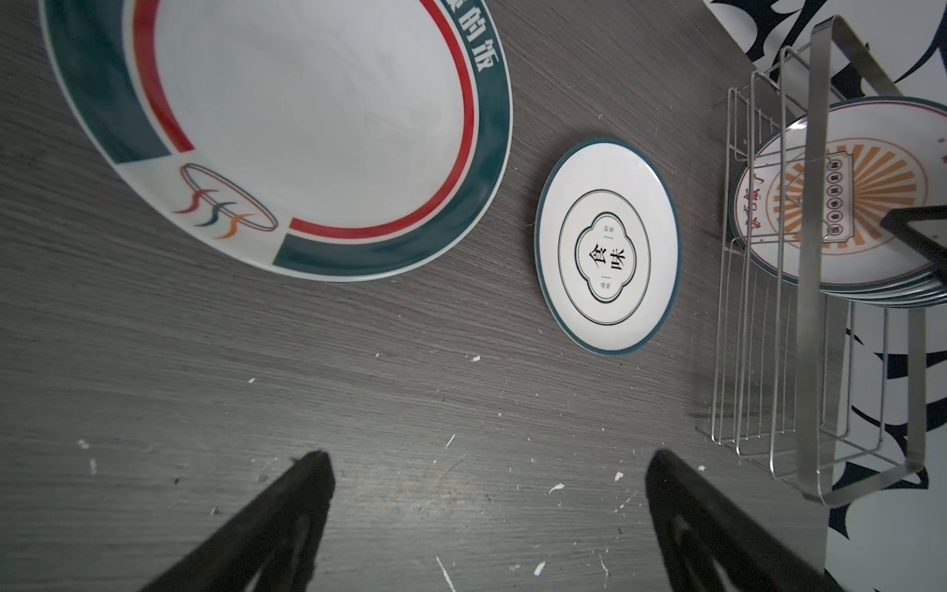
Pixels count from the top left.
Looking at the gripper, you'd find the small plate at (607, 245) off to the right in this shot.
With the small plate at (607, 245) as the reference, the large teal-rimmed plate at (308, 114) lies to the left in the picture.
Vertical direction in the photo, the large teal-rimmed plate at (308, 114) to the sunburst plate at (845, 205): down.
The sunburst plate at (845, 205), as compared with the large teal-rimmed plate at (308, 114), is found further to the right in the image.
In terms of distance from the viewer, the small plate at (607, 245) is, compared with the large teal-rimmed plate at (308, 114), farther.
